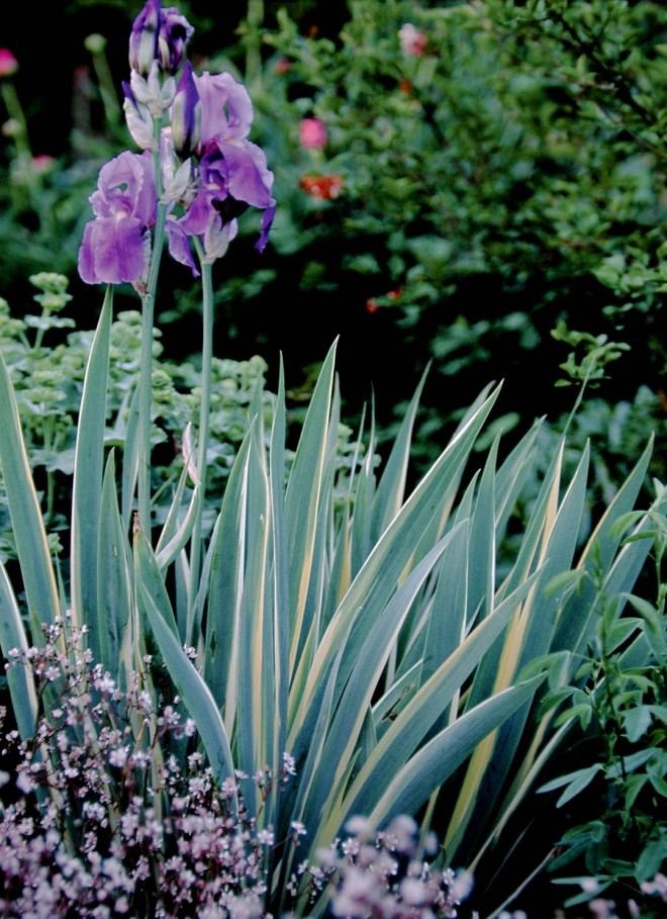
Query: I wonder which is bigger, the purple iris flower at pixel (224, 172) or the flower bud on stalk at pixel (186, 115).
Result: Going with the purple iris flower.
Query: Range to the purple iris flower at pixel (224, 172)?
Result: The depth is 99.0 centimeters.
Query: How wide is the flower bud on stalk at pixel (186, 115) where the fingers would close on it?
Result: Somewhere near 2.0 centimeters.
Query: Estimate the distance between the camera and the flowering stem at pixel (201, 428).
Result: About 104.2 centimeters.
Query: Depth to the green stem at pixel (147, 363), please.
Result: It's about 101.8 centimeters away.
